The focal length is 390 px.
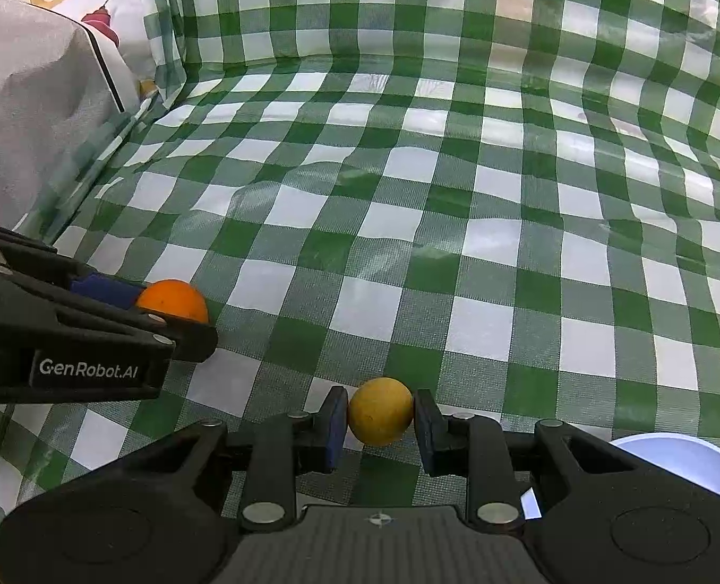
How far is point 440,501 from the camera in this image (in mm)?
156

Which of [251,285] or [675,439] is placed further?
[251,285]

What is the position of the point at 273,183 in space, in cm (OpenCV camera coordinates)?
(-5.8, -7.3, 25.7)

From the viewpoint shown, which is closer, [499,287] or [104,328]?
[104,328]

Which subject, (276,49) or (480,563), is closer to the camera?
(480,563)

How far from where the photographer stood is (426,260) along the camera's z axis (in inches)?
8.62

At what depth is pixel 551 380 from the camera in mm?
177

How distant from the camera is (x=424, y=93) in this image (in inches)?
12.35

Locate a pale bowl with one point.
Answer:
[703, 473]

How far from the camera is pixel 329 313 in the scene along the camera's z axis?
209 mm

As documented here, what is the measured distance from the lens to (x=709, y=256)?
20.4cm

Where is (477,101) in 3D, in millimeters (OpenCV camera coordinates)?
(99, -165, 303)

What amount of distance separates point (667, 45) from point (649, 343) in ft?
0.932

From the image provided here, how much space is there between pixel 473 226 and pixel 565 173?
0.099 m

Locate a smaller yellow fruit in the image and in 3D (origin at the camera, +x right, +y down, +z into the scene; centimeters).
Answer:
[380,411], at (0.7, 4.1, 13.1)

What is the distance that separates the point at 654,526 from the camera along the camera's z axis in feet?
0.135

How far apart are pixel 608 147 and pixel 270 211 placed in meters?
0.265

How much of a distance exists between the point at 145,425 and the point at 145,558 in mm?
161

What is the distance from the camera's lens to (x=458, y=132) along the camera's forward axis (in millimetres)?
279
